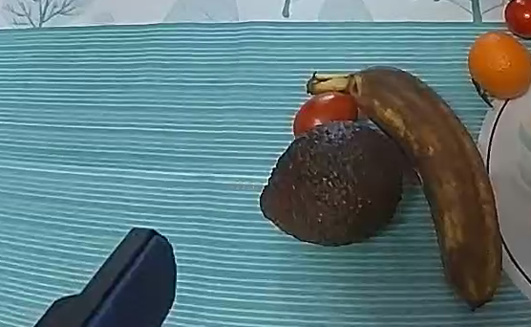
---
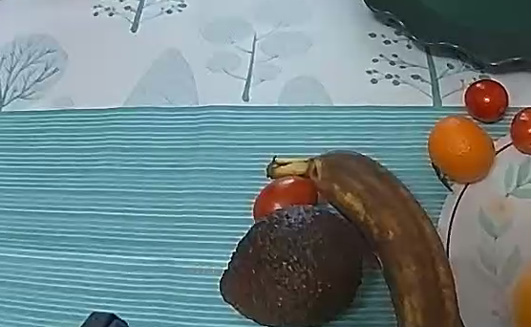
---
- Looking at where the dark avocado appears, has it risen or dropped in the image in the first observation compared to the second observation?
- Risen.
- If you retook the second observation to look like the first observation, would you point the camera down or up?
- Down.
